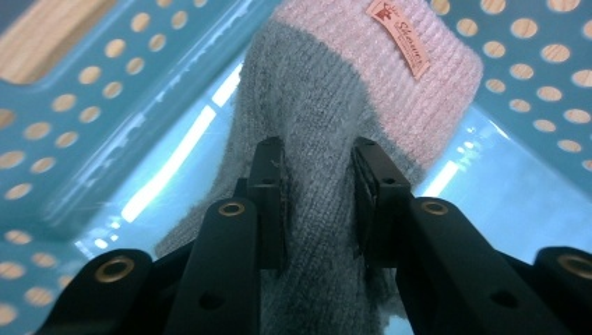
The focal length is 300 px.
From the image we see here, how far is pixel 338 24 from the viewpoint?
0.115 m

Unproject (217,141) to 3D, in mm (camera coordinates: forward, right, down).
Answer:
(162, -42, -14)

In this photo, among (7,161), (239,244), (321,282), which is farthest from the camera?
(7,161)

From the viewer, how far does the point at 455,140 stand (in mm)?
166

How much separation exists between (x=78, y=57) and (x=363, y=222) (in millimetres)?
120

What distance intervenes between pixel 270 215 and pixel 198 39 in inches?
4.93

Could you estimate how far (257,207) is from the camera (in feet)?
0.261

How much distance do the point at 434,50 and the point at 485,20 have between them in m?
0.024

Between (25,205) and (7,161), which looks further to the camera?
(25,205)

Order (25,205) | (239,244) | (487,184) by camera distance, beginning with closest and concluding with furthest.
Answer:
(239,244)
(25,205)
(487,184)

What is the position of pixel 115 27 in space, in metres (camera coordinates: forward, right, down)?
(0.118, -0.071, -0.055)

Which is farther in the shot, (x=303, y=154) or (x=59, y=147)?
(x=59, y=147)

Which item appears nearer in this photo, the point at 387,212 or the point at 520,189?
the point at 387,212

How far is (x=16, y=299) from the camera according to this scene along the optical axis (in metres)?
0.108

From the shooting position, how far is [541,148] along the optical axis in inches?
6.24

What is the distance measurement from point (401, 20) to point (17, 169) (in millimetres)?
167

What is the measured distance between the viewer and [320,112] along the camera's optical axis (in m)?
0.099

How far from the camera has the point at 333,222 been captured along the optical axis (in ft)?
0.293

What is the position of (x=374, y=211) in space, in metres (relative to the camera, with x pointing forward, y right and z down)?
(0.081, 0.021, 0.012)

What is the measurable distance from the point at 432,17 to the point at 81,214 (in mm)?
188

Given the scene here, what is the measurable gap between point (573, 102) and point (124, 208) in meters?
0.211

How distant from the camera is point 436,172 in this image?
0.537 ft

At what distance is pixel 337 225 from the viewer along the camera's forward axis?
0.089m
